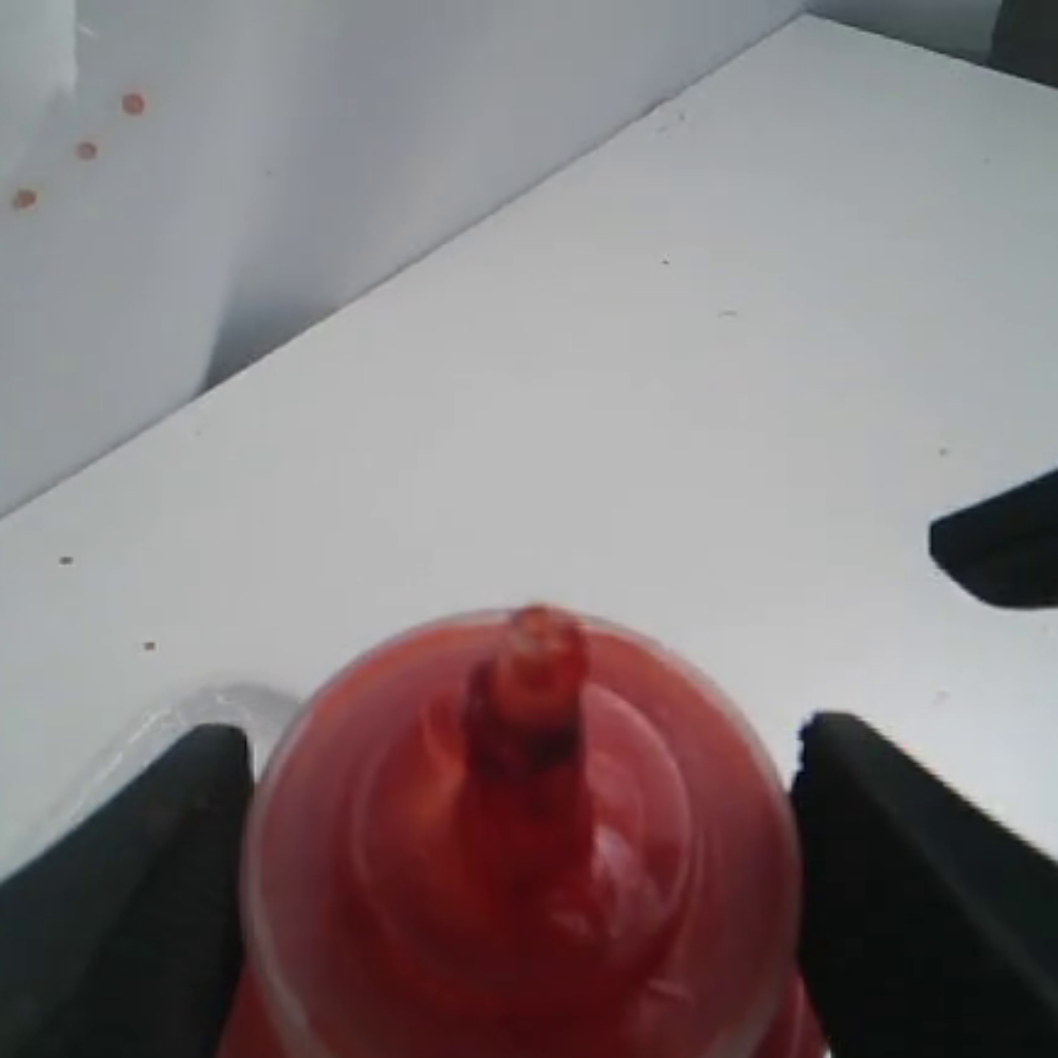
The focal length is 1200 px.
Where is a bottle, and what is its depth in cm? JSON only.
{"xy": [514, 907], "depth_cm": 9.3}
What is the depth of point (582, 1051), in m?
0.093
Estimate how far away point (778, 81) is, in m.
0.662
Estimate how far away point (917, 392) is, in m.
0.475
